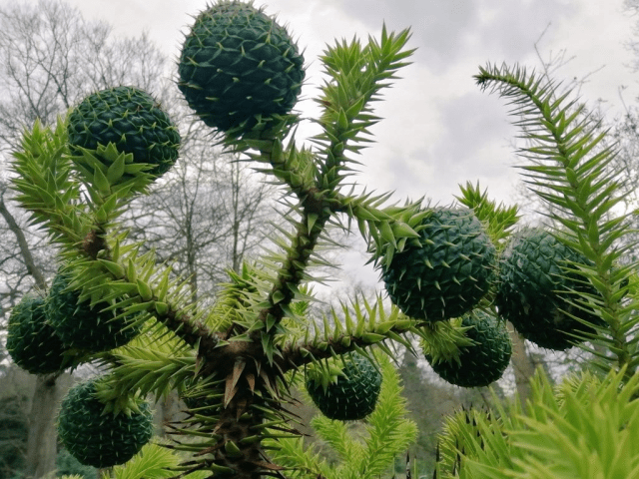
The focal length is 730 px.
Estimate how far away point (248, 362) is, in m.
0.959
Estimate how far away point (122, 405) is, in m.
1.053
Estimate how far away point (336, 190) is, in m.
0.926
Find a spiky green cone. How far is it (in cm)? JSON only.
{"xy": [541, 290], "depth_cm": 90.4}
